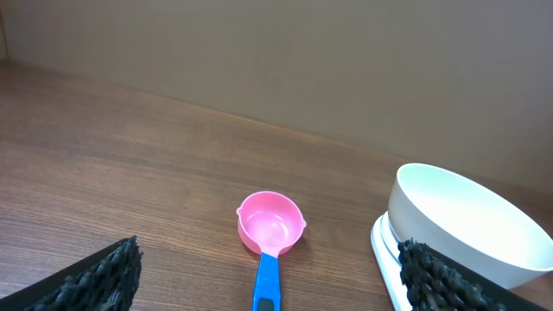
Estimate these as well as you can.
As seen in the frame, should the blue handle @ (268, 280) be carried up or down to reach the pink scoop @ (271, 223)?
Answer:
Up.
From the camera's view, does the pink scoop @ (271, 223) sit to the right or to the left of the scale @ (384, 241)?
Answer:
Left.
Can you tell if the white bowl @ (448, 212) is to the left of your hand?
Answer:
No.
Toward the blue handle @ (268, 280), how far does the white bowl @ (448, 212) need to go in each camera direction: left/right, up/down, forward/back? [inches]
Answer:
Left by 9.6 inches, down by 1.4 inches and back by 5.0 inches.
